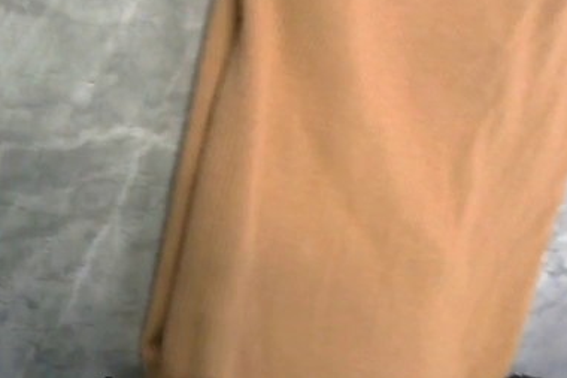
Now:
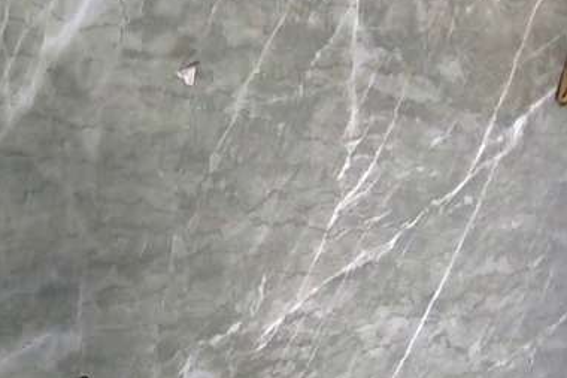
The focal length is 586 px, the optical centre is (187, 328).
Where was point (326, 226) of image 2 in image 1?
out of view
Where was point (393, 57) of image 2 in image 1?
out of view
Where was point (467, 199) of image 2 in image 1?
out of view
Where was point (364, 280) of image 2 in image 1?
out of view
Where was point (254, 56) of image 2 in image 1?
out of view
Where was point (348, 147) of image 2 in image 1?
out of view
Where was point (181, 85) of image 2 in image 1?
out of view
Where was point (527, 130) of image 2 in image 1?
out of view
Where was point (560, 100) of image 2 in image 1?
out of view
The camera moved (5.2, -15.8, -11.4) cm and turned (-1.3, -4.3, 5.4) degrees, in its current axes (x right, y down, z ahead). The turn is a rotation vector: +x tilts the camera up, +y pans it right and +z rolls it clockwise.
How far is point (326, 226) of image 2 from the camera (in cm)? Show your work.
Match in image 1: out of view, so can't triangulate
Depth ~ 28.2 cm
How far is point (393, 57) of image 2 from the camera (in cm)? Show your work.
Match in image 1: out of view, so can't triangulate
Depth ~ 27.3 cm
